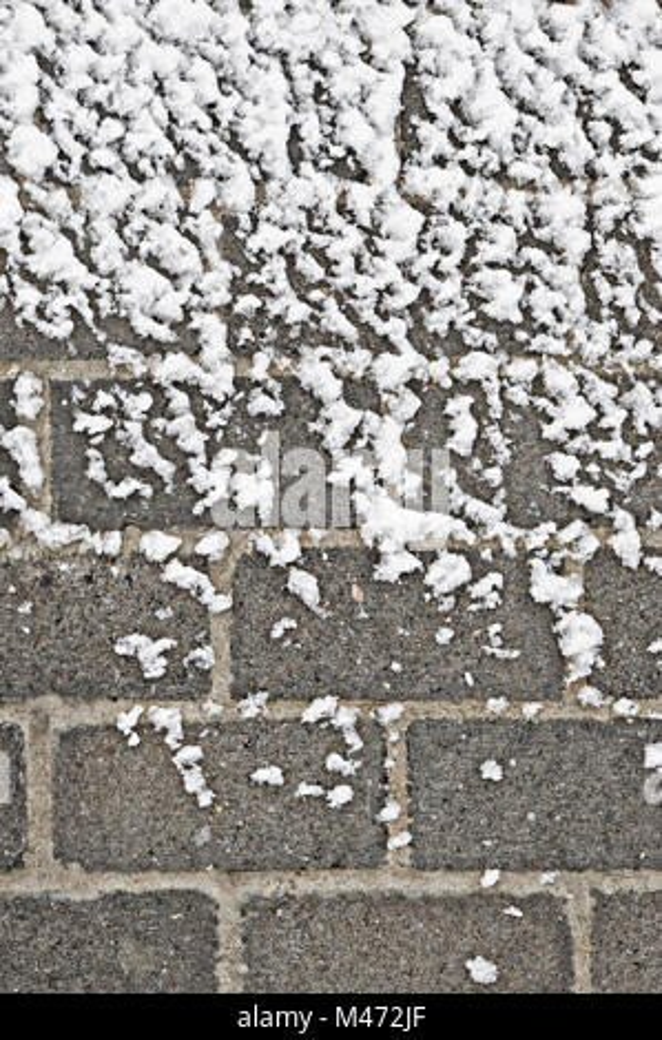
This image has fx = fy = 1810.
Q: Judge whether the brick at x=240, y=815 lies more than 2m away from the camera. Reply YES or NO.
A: NO
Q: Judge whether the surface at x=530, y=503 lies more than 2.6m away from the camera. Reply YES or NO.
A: NO
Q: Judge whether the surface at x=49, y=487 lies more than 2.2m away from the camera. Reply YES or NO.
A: NO
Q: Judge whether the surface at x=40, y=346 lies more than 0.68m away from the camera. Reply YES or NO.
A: YES
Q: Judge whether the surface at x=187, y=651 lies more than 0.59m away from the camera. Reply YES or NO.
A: YES
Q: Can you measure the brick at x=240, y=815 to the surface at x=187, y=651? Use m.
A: 0.106m
